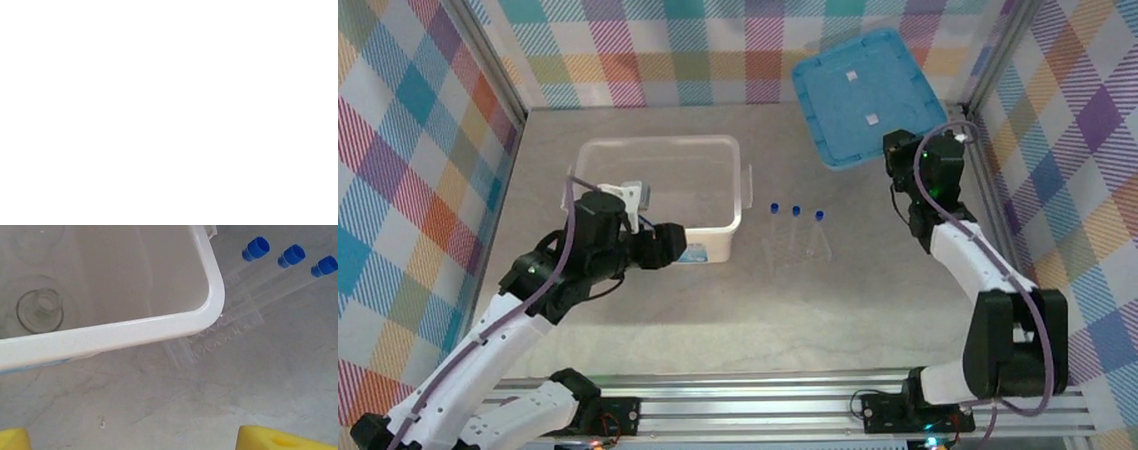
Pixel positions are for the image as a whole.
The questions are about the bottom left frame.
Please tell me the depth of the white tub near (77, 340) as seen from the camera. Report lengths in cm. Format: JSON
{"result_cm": 16.4}
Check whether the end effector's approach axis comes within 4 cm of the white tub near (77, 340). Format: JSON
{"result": true}
